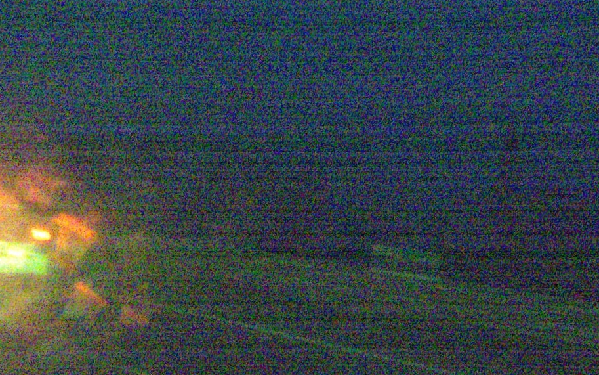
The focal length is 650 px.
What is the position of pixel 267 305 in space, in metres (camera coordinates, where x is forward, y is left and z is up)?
(13.83, 0.70, -2.44)

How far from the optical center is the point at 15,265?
10.1 metres

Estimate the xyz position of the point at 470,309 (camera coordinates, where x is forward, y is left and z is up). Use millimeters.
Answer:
(11721, -3140, -2167)

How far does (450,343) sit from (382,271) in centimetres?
209

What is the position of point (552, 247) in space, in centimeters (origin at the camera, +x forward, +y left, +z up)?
(1521, -603, -136)

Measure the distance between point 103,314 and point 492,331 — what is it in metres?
6.87

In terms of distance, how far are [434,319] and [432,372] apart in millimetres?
3791

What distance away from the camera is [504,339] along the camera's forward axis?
38.4ft

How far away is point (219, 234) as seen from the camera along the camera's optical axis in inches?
761

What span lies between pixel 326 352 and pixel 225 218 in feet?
35.9

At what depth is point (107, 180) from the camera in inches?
872

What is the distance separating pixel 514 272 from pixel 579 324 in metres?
4.71

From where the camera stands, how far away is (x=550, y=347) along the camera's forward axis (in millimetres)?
11898

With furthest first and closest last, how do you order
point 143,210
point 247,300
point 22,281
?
point 143,210, point 247,300, point 22,281

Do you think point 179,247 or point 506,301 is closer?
point 506,301

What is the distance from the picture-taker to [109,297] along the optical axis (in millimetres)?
11448

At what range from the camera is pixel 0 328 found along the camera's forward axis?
7648 millimetres

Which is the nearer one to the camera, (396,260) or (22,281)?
(22,281)

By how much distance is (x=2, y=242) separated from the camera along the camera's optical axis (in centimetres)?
1013

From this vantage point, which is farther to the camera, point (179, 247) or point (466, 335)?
point (179, 247)

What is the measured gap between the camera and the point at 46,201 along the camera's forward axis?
10922 millimetres

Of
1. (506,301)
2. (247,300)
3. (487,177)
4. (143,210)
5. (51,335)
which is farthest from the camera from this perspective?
(143,210)

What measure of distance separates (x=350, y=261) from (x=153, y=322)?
16.2 ft
